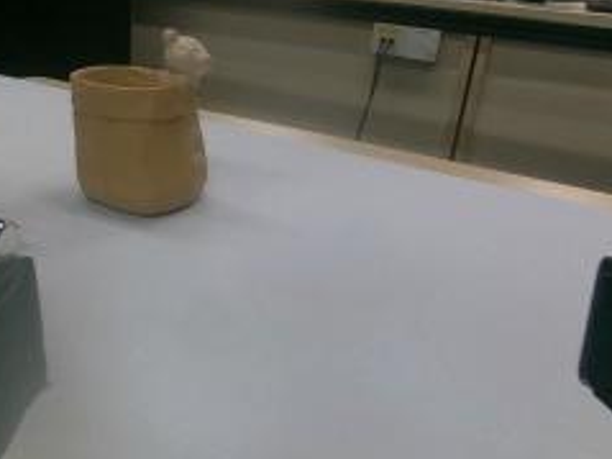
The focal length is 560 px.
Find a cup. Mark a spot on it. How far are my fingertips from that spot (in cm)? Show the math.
Where the fingertips would meet: at (304, 270), depth ≈ 11.2 cm
Cup: at (142, 144), depth ≈ 32.3 cm
Forward = object depth − fingertip depth = 32.3 − 11.2 = 21.1 cm
Right of the fingertips ≈ -7.7 cm
Down from the fingertips ≈ -6.0 cm
Total distance = √(forward² + right² + down²) = √(21.1² + (-7.7)² + (-6.0)²) = 23.2 cm
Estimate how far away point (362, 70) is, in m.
1.508
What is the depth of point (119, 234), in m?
0.321
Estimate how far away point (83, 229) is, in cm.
32.5
